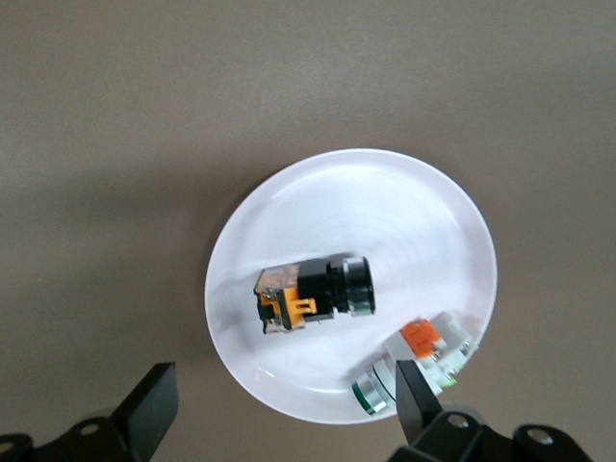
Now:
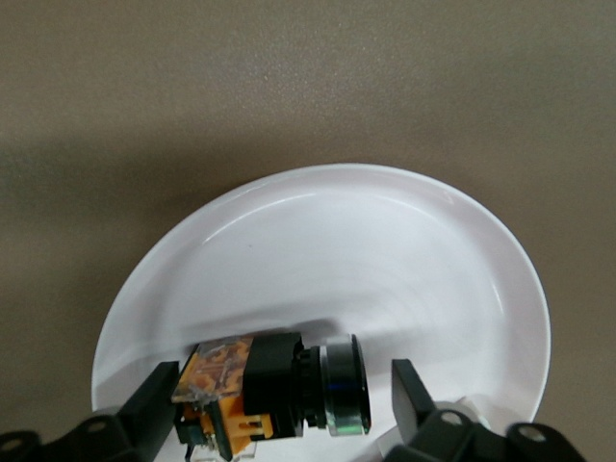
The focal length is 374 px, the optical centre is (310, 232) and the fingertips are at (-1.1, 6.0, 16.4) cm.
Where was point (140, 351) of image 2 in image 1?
[228, 274]
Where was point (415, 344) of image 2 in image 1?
[406, 271]
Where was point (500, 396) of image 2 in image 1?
[467, 309]
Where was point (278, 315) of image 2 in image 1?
[315, 249]
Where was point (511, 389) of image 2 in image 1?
[474, 304]
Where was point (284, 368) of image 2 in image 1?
[322, 272]
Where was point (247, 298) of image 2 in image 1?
[295, 238]
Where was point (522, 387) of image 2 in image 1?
[480, 301]
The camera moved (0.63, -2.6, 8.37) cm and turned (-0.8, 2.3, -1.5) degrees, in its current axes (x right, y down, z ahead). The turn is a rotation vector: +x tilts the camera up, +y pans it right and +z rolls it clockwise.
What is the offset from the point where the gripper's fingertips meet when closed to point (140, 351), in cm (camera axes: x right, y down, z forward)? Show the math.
In image 1: (228, 274)
Lens distortion: small
Corrected for the turn = (228, 274) rotated by (0.8, -2.3, 1.5) degrees = (211, 267)
Shift in y = 267 - 351 = -84 px
Pixels from centre = 267 - 232 = 35 px
Depth = (focal length × move down - pixels from centre × move ahead) / shift = (374 × (-2.6) - 35 × 8.37) / (-84) = (-972.4 - 292.95) / (-84) = -1265.35 / (-84) = 15.1 cm
Right of the camera = (x - centre x) × depth / focal length = (140 - 310) × 15.1 / 374 = -6.9 cm
Down from the camera = (y - centre y) × depth / focal length = (351 - 232) × 15.1 / 374 = 4.8 cm
Offset = (right, down, depth) - fingertips = (-6.9, 4.8, 15.1) - (-1.1, 6.0, 16.4) = (-5.8, -1.2, -1.3) cm
If I closed now, would that point be between the fingertips? no
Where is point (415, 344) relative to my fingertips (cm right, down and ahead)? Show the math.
In image 1: (406, 271)
Lens distortion: small
Corrected for the turn = (406, 271) rotated by (0.8, -2.3, 1.5) degrees = (389, 268)
Shift in y = 268 - 344 = -76 px
Pixels from centre = 268 - 232 = 36 px
Depth = (focal length × move down - pixels from centre × move ahead) / shift = (374 × (-2.6) - 36 × 8.37) / (-76) = (-972.4 - 301.32) / (-76) = -1273.72 / (-76) = 16.8 cm
Right of the camera = (x - centre x) × depth / focal length = (415 - 310) × 16.8 / 374 = 4.7 cm
Down from the camera = (y - centre y) × depth / focal length = (344 - 232) × 16.8 / 374 = 5.0 cm
Offset = (right, down, depth) - fingertips = (4.7, 5.0, 16.8) - (-1.1, 6.0, 16.4) = (5.8, -1.0, 0.4) cm
If I closed now, would that point be between the fingertips? no
